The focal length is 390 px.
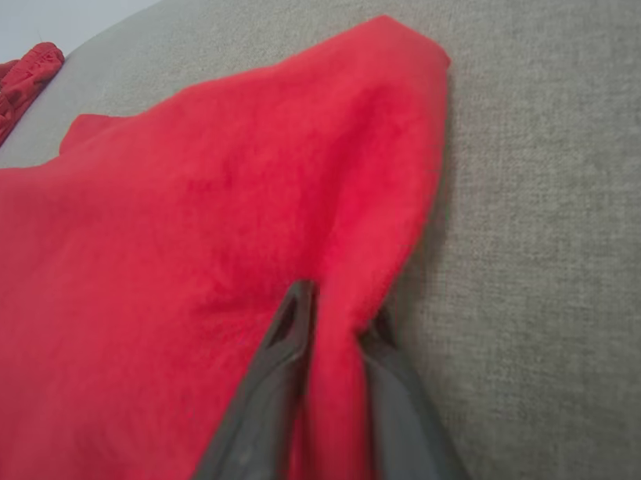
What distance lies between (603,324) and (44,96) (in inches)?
19.26

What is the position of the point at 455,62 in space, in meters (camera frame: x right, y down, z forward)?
(0.045, -0.059, 0.125)

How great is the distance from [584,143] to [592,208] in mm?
18

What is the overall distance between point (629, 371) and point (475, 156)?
6.3cm

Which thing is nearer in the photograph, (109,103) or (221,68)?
(221,68)

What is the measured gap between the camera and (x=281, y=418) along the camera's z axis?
0.06 m

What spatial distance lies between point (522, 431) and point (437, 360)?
0.073 ft

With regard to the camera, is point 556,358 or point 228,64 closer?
point 556,358

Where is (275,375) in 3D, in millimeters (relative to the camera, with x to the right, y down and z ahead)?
(-8, 25, 71)

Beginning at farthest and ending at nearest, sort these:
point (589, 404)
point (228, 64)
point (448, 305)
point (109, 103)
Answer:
point (109, 103), point (228, 64), point (448, 305), point (589, 404)

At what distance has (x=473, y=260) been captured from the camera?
94 mm

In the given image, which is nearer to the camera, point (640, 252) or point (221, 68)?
point (640, 252)

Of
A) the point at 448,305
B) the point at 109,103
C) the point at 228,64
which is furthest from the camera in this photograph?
the point at 109,103

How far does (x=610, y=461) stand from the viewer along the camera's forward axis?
0.07 meters

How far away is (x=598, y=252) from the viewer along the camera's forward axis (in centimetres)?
8.0

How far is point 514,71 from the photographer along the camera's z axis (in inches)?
4.37

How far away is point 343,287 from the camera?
0.09 meters

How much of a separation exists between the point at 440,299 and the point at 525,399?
29 mm

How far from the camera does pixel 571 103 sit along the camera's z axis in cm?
9.8

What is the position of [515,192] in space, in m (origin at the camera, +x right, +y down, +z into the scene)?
(0.050, -0.012, 0.095)

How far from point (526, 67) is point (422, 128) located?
4.7 cm

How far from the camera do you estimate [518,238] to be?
90 mm

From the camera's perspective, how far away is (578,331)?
7.6 centimetres
